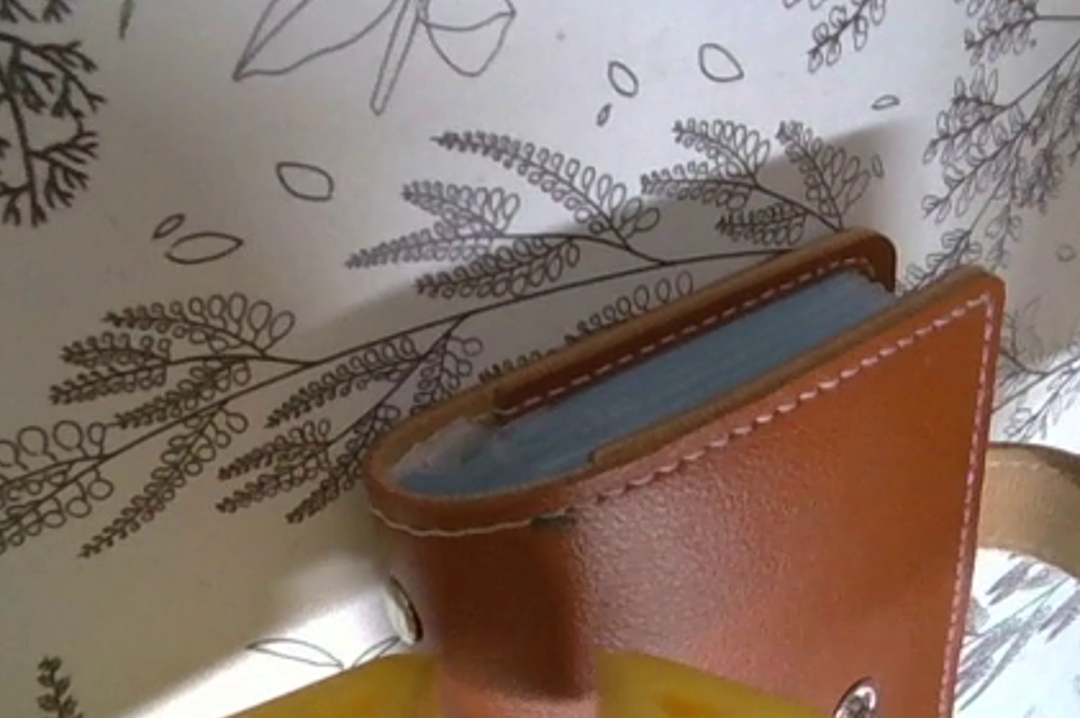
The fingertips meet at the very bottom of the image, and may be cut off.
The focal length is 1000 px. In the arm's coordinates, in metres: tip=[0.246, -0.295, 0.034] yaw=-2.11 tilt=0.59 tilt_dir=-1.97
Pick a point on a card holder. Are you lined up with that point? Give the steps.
Card holder: at (729, 485)
Spot straight below the gripper: (520, 698)
Error right in the picture ≈ 0.021 m
Error up in the picture ≈ 0.018 m
Picture right, in the arm's axes = (cos(yaw), sin(yaw)) = (cos(-2.11), sin(-2.11)) = (-0.513, -0.858)
Picture up, in the arm's axes = (-sin(yaw), cos(yaw)) = (0.858, -0.513)
Move = error right × picture right + error up × picture up = 0.021 × (-0.513, -0.858) + 0.018 × (0.858, -0.513) = (0.005, -0.027) m
Goal = tip + move = (0.246, -0.295) + (0.005, -0.027) = (0.251, -0.322) m
Length of the move = √(0.005² + (-0.027)²) = 0.027 m
Lined up (within 0.02 m)? 0.027 ≥ 0.02, so no
